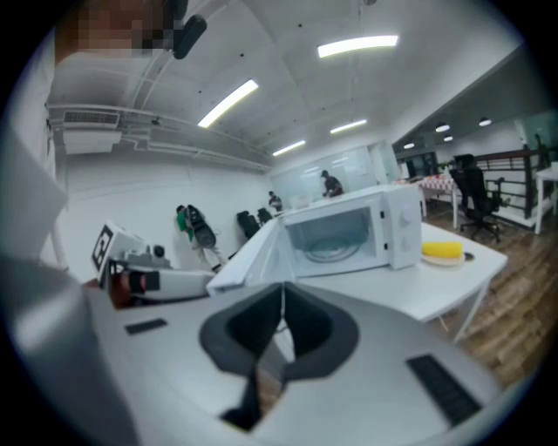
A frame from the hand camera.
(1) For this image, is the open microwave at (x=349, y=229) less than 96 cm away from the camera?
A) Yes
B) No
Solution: A
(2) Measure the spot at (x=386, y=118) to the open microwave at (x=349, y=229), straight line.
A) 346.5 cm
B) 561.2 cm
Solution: B
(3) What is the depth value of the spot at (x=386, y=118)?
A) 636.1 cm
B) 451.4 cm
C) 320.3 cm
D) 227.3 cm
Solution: C
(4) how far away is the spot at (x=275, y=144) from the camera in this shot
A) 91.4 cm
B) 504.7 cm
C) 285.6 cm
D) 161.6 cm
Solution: B
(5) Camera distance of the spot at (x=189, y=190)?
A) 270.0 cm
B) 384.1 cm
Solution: A
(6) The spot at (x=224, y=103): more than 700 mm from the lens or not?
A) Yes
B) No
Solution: A
